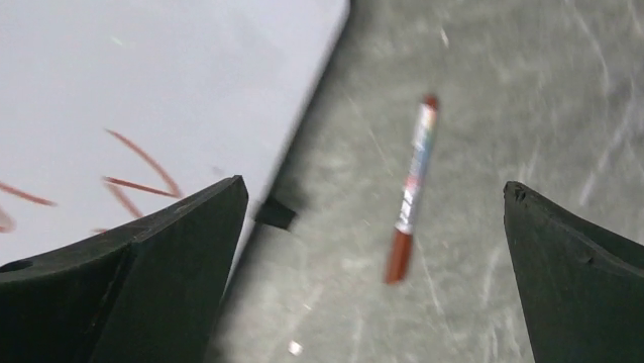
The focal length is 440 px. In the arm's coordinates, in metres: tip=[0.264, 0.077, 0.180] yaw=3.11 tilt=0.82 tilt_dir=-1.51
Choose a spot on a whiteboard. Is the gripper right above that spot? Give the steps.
Whiteboard: pixel (149, 20)
Where the gripper would land: (406, 146)
Gap right in the image ≈ -0.142 m
Gap up in the image ≈ 0.079 m
Image right, in the arm's axes = (cos(yaw), sin(yaw)) = (cos(3.11), sin(3.11)) = (-1.000, 0.032)
Image up, in the arm's axes = (-sin(yaw), cos(yaw)) = (-0.032, -1.000)
Move = gap right × image right + gap up × image up = -0.142 × (-1.000, 0.032) + 0.079 × (-0.032, -1.000) = (0.139, -0.084) m
Goal = tip + move = (0.264, 0.077) + (0.139, -0.084) = (0.403, -0.007) m
Distance to move = √(0.139² + (-0.084)²) = 0.162 m
Lined up (within 0.02 m)? 0.162 ≥ 0.02, so no
